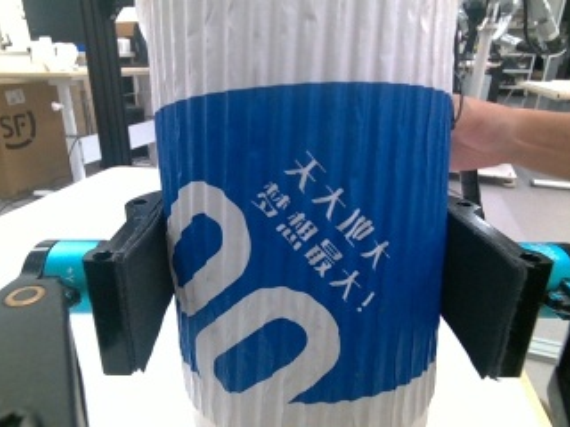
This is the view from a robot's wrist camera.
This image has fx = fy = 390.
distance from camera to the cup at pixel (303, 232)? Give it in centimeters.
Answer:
About 6.7cm from the camera.
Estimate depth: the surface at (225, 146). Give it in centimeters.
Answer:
The camera is 6.6cm from the surface at (225, 146).
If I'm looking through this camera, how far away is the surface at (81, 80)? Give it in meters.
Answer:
Looks like 2.075m.
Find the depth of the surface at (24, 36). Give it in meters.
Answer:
Maybe 3.080m.
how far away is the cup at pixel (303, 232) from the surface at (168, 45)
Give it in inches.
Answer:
Somewhere around 1.6in.
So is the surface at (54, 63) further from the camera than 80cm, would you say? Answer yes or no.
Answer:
Yes
